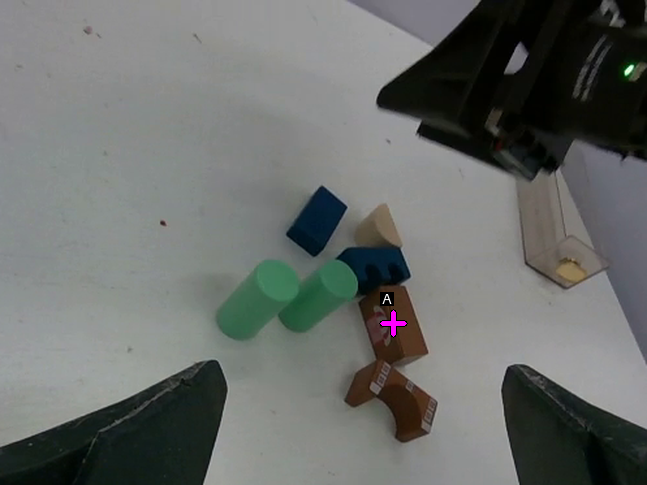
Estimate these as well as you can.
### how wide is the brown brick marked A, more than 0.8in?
yes

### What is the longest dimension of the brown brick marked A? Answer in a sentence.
Tip to tip, the brown brick marked A measures about 2.5in.

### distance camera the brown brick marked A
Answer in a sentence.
Measured from the camera, the brown brick marked A is 15.4in away.

